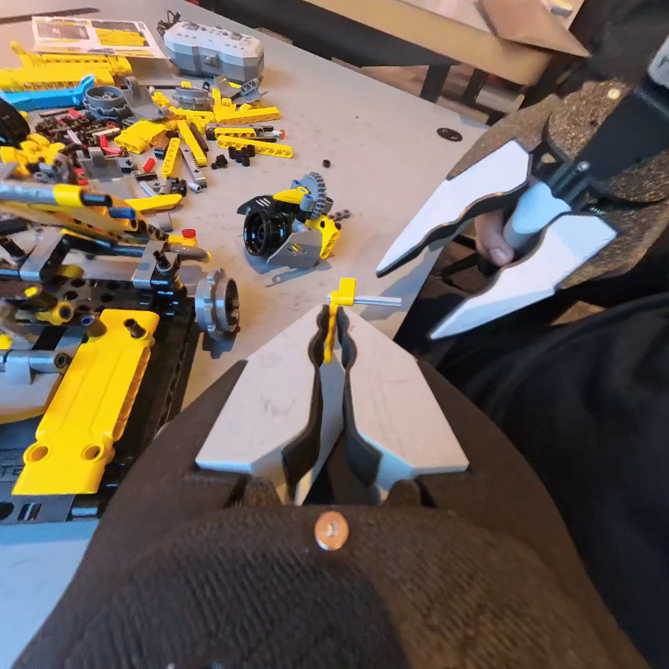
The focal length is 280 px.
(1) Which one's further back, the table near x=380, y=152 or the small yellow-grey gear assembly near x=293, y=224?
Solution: That's the table.
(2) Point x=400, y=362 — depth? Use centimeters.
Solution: Around 9.5 centimeters.
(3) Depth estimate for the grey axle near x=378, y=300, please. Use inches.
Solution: Approximately 5.8 inches.
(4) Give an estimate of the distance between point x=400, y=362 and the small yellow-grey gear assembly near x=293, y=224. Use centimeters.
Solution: approx 14.0 centimeters
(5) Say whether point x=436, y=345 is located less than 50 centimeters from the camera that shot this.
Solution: yep
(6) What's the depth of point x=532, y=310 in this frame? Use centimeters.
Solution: It's roughly 29.6 centimeters from the lens.
